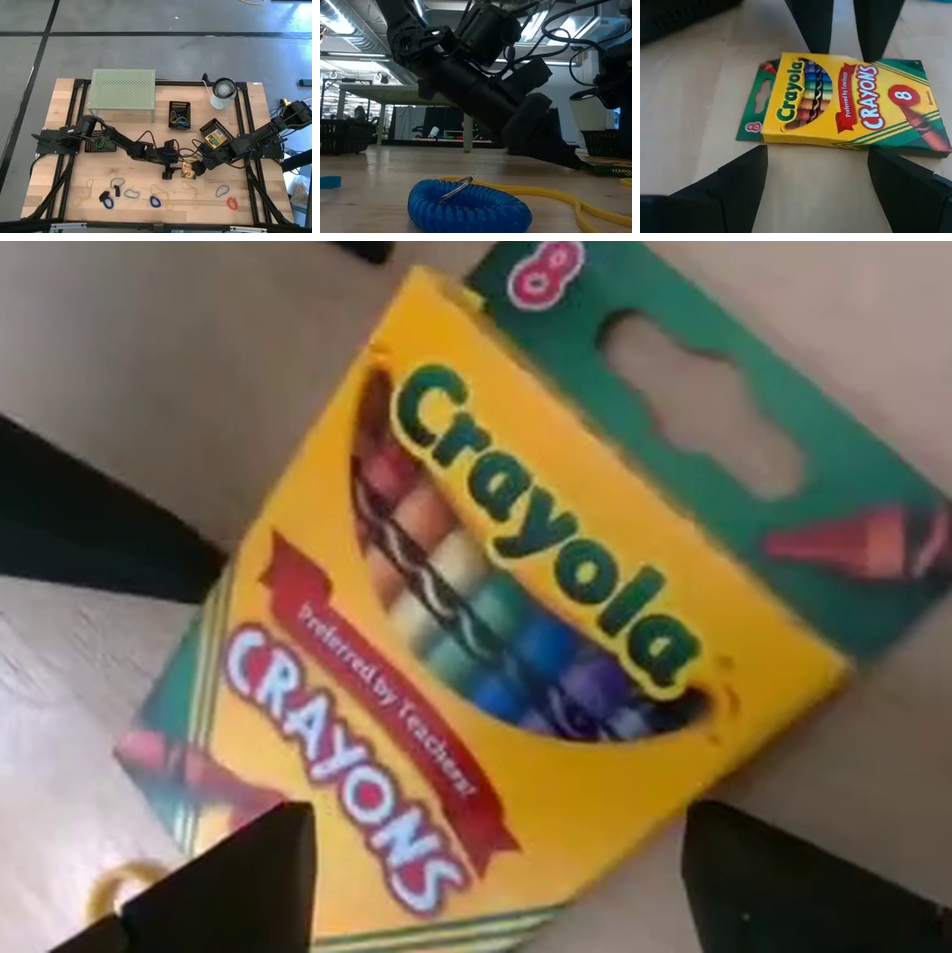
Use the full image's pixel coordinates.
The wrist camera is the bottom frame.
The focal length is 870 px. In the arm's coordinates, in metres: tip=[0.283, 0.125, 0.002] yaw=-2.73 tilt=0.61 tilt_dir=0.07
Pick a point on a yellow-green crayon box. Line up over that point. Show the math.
Yellow-green crayon box: pixel (486, 699)
Where the gripper would land: (528, 831)
Error right in the picture: about -0.007 m
Error up in the picture: about 0.017 m
Picture right, in the arm's axes = (cos(yaw), sin(yaw)) = (cos(-2.73), sin(-2.73)) = (-0.916, -0.400)
Picture up, in the arm's axes = (-sin(yaw), cos(yaw)) = (0.400, -0.916)
Move = error right * picture right + error up * picture up = -0.007 * (-0.916, -0.400) + 0.017 * (0.400, -0.916) = (0.013, -0.013) m
Goal = tip + move = (0.283, 0.125) + (0.013, -0.013) = (0.296, 0.112) m
Length of the move = sqrt(0.013^2 + (-0.013)^2) = 0.018 m
Lined up before the move (within 0.02 m)? 0.018 < 0.02, so yes
